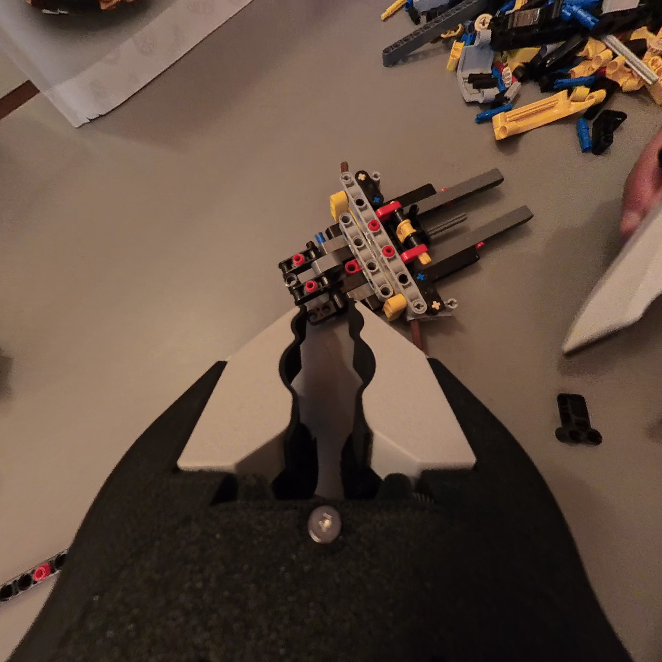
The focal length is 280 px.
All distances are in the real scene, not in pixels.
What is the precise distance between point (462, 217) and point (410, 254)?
2.08 inches

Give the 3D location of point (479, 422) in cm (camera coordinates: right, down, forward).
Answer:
(3.9, 2.4, 7.3)

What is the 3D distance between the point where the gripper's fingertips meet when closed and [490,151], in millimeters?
157

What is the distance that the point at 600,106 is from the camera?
0.19 meters

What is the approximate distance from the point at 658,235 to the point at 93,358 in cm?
26.3

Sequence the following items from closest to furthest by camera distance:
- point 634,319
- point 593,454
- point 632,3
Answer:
point 634,319 < point 593,454 < point 632,3

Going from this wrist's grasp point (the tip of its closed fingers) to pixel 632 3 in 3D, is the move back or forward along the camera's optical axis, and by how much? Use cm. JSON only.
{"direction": "forward", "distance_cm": 3.2}

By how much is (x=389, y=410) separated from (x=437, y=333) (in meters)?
0.09

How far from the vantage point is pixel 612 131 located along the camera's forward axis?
18.1cm

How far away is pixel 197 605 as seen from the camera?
41 mm

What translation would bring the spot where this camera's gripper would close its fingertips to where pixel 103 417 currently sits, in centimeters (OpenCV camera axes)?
(-12.1, 6.0, -0.5)

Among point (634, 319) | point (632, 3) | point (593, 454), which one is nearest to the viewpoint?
point (634, 319)

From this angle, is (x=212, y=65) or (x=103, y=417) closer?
(x=103, y=417)

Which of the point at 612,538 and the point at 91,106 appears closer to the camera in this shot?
the point at 612,538

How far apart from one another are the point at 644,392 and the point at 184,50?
1.285 ft

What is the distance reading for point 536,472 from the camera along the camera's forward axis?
0.06 metres

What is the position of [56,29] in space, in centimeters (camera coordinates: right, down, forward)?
(-17.0, -18.7, 17.2)

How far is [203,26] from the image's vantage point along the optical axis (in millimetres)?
229

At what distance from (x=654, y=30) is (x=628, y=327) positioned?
23.2 centimetres

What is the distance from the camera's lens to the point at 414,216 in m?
0.15

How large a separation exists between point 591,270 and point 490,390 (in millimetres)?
97

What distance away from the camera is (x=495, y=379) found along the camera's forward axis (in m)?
0.15

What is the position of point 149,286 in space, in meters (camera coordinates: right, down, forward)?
(-0.111, -0.027, 0.169)

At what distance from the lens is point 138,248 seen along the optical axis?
17.8cm

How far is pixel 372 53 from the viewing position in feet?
0.73

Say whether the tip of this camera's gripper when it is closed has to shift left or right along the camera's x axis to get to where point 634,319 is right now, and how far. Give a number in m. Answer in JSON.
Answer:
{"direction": "right", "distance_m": 0.115}

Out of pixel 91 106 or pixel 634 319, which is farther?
pixel 91 106
